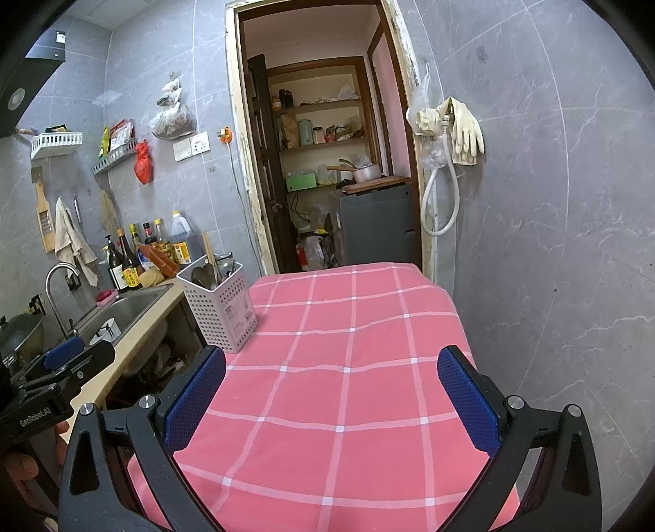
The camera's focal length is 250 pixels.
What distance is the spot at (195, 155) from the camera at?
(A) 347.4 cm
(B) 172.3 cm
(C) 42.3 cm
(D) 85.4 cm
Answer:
D
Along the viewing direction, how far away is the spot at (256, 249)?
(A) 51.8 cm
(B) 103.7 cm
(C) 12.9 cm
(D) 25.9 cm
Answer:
B
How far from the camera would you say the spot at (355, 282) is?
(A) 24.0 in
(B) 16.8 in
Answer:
A
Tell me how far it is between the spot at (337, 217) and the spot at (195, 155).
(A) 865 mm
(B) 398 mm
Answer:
A
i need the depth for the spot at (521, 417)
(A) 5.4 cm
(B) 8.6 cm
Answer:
A
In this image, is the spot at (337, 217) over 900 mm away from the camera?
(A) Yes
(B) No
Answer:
A
